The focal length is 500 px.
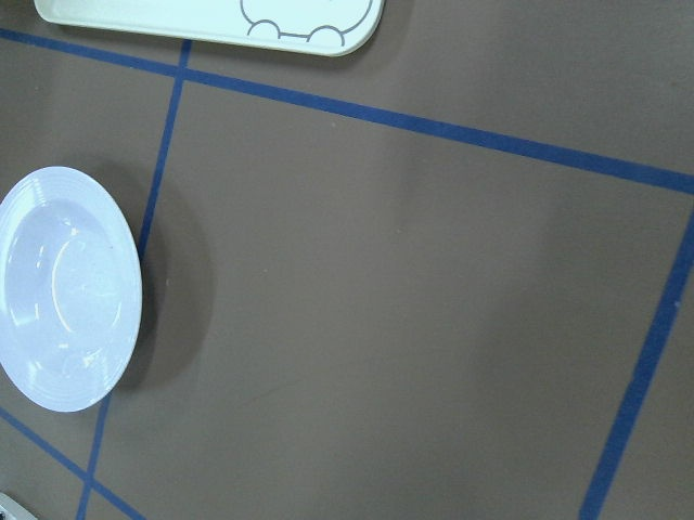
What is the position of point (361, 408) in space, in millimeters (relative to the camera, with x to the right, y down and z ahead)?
(10, 108, 357)

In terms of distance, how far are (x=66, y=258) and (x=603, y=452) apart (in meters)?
0.47

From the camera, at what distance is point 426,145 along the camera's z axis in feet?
1.10

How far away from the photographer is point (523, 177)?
0.31 m

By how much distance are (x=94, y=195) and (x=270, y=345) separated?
201 millimetres

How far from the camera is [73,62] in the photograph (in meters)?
0.49

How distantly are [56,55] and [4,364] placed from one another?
1.018 ft

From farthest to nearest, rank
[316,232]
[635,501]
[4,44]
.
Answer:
[4,44]
[316,232]
[635,501]

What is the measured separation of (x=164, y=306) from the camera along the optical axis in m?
0.44

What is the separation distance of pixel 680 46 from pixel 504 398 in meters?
0.23

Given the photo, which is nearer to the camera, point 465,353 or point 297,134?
point 465,353

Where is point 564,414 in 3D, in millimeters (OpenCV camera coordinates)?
(130, 94, 299)

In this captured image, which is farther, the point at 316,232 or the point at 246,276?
the point at 246,276

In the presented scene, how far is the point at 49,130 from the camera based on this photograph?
0.51m

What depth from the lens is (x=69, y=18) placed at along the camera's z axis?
47.8 cm

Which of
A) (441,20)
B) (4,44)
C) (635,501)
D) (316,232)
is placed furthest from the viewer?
(4,44)

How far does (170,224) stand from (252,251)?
0.293 feet

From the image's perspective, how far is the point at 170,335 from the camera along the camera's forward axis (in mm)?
436

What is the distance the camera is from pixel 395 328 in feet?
1.13

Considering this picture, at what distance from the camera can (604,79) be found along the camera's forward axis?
28.9 centimetres

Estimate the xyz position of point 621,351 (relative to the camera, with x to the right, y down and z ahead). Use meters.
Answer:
(0.157, 0.053, 0.286)

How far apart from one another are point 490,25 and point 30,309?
477 mm

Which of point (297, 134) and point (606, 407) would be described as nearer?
point (606, 407)
